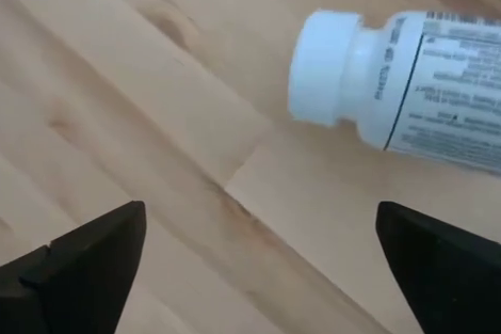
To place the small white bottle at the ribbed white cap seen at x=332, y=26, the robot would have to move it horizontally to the left in the image.
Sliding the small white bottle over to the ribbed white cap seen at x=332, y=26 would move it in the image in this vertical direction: up.
